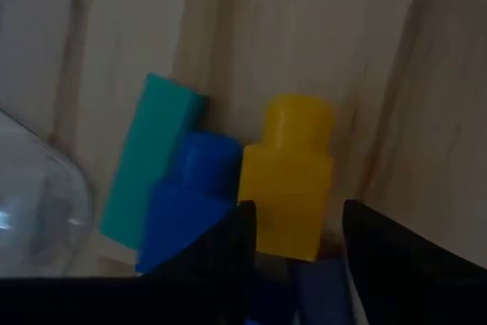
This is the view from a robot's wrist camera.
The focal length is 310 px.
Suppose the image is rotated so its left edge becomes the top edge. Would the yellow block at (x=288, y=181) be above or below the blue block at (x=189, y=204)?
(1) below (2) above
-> (1) below
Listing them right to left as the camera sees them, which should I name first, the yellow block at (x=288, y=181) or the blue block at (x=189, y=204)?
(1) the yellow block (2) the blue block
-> (1) the yellow block
